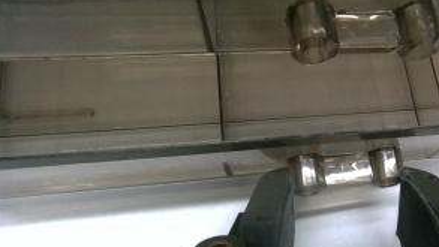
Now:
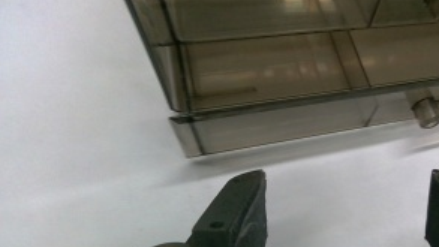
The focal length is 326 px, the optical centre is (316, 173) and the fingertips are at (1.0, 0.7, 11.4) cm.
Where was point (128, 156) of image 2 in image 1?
out of view
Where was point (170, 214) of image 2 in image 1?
out of view
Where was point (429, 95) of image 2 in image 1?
[314, 150]
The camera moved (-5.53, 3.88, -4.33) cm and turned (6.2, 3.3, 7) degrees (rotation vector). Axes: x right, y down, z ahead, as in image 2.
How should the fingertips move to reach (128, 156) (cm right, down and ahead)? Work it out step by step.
Match in image 1: out of view, so can't triangulate
Depth by eye ≈ 13.2 cm
Right of the camera = (x - centre x) · depth / focal length = (128 - 316) · 13.2 / 326 = -7.6 cm
Down from the camera = (y - centre y) · depth / focal length = (156 - 173) · 13.2 / 326 = -0.7 cm
From the fingertips = (right, down, depth) - fingertips = (-7.6, -0.7, 13.2) - (1.0, 0.7, 11.4) = (-8.6, -1.4, 1.8) cm
Between the fingers? no
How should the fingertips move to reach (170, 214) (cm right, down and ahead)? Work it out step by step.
Match in image 1: out of view, so can't triangulate
Depth by eye ≈ 12.7 cm
Right of the camera = (x - centre x) · depth / focal length = (170 - 316) · 12.7 / 326 = -5.7 cm
Down from the camera = (y - centre y) · depth / focal length = (214 - 173) · 12.7 / 326 = 1.6 cm
From the fingertips = (right, down, depth) - fingertips = (-5.7, 1.6, 12.7) - (1.0, 0.7, 11.4) = (-6.7, 0.9, 1.3) cm
Between the fingers? no
